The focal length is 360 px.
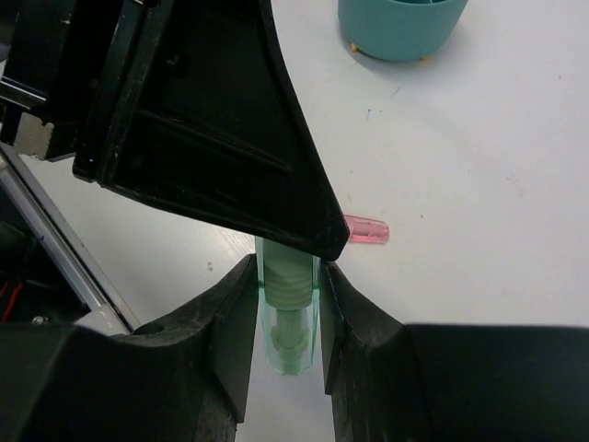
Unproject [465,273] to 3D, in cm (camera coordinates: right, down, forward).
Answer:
(16.1, 5.5, 35.5)

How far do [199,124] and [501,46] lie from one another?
1.631ft

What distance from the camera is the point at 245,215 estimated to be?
0.393ft

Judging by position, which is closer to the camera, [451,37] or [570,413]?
[570,413]

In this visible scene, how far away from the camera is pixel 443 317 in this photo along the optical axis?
34.0cm

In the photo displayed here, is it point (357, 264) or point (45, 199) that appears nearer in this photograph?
point (357, 264)

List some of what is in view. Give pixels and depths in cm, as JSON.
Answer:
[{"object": "pink stick", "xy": [367, 229], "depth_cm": 36.1}, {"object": "translucent green pen", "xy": [290, 331], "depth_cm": 16.3}]

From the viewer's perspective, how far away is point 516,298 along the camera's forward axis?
0.346m

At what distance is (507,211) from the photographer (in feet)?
1.246

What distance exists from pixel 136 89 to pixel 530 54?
0.527 meters

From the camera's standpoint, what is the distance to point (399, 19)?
375 mm

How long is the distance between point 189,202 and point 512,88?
0.465 metres

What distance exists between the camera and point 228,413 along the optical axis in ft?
0.283

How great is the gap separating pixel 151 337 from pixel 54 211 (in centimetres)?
39.1

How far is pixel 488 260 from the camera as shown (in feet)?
1.183

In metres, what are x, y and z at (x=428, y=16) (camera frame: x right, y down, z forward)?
(0.130, -0.210, 0.371)

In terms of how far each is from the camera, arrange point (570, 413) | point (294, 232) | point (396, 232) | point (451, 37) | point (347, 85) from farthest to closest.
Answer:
point (451, 37) > point (347, 85) > point (396, 232) > point (294, 232) > point (570, 413)

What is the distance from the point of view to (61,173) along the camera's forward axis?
0.395m
